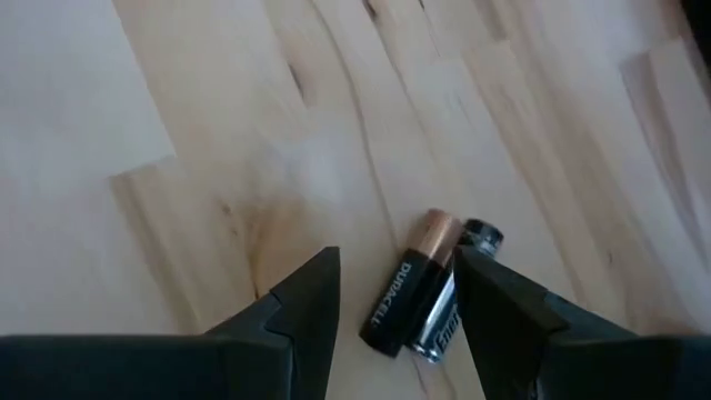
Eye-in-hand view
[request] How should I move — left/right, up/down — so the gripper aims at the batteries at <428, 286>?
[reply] right by 1.1 cm, then down by 1.0 cm
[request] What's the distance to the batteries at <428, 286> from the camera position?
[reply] approx. 11.5 cm
